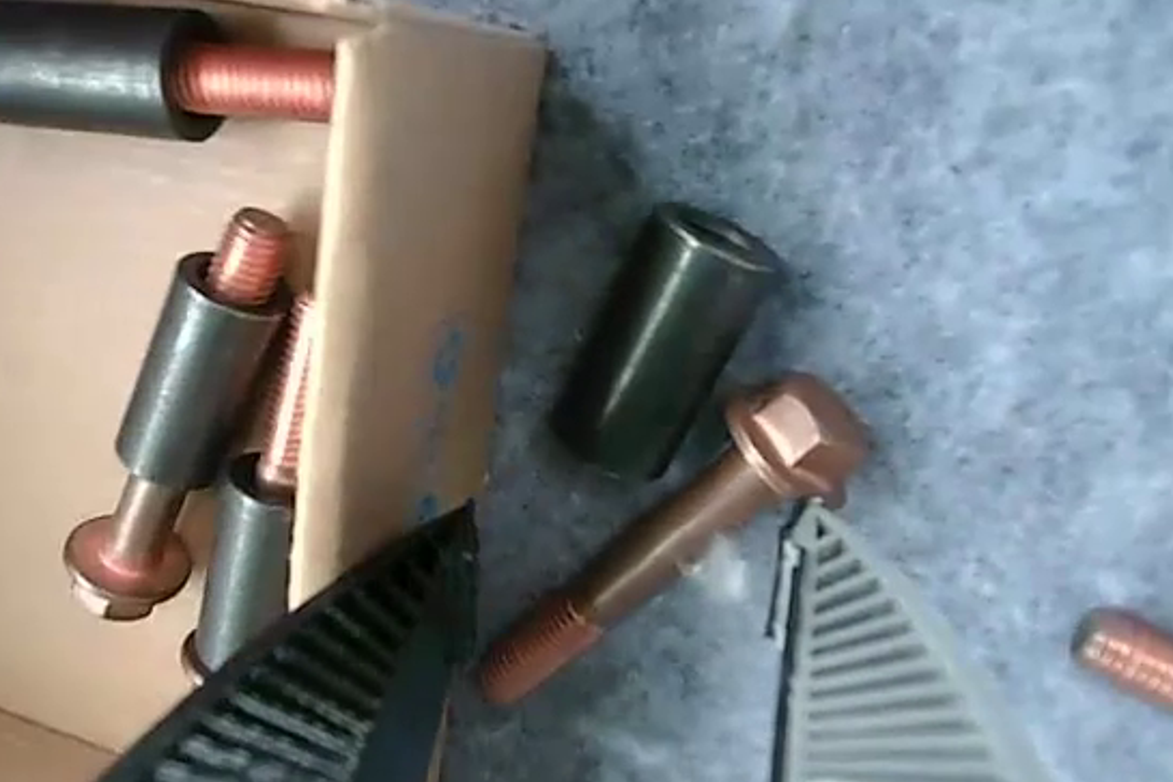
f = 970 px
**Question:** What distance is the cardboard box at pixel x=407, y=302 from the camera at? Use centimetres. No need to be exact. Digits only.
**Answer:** 10

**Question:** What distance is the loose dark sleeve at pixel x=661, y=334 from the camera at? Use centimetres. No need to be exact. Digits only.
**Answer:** 12

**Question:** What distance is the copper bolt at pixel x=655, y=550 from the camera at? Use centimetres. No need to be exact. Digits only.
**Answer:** 14

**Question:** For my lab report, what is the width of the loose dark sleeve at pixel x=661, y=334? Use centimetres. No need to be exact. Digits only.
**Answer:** 2

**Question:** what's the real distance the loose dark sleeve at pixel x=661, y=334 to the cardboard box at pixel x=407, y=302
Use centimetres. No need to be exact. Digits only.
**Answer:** 4

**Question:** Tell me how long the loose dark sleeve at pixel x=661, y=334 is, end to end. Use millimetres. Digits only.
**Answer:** 37

